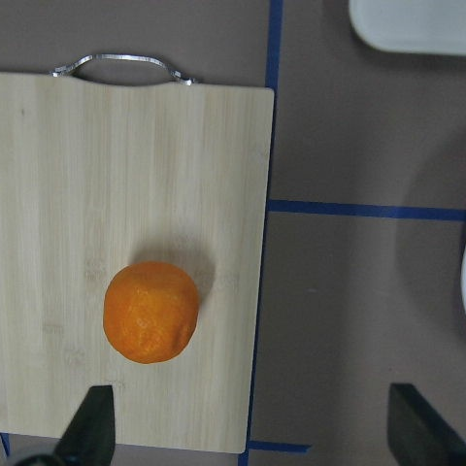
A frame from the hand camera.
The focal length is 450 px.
1. How far must the jaws travel forward to reach the level of the orange? Answer in cm.
Around 16.0 centimeters to go.
2. Would you say the orange is left or right of the gripper?
Left, no doubt.
